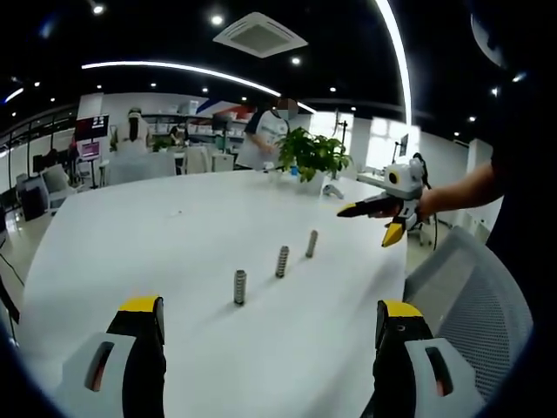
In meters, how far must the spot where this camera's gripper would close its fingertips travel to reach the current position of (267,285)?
0.173

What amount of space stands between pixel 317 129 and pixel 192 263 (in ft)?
18.344

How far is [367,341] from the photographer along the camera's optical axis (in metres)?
0.178

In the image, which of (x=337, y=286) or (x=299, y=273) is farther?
(x=299, y=273)

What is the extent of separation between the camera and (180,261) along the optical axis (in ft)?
0.973

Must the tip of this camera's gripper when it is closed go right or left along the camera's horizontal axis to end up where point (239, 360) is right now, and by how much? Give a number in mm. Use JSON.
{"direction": "left", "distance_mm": 42}

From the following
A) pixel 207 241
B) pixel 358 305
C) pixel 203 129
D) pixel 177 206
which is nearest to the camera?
pixel 358 305

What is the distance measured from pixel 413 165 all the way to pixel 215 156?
2.963 meters

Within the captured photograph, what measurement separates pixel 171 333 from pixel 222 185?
78.6 cm

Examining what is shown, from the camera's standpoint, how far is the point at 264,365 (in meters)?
0.149

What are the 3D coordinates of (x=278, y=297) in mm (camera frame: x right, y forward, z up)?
(6, 256, -124)

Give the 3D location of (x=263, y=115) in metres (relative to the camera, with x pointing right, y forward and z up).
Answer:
(-0.101, 1.402, 0.845)

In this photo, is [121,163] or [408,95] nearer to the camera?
[121,163]

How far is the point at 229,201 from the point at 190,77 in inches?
193.40

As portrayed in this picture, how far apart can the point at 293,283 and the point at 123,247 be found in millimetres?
355

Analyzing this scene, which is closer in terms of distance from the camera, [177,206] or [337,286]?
[337,286]

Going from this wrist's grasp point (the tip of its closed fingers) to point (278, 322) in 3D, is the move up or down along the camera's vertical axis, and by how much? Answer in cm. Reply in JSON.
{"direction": "down", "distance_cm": 8.2}

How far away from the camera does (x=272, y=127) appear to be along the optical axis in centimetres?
142.3

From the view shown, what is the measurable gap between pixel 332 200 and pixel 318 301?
2.142 feet

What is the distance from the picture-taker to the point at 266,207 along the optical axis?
635mm

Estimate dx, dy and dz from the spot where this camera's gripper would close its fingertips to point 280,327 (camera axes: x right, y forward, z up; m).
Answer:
(0.004, 0.087, -0.086)

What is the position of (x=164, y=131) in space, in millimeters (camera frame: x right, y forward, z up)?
(-2690, 3528, 2027)

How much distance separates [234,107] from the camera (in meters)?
4.583

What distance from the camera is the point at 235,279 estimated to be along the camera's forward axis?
8.61 inches

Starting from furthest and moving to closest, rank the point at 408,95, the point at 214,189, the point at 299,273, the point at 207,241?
the point at 408,95 > the point at 214,189 > the point at 207,241 > the point at 299,273

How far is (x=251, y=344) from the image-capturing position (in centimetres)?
17.4

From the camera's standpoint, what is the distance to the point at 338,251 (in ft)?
1.324
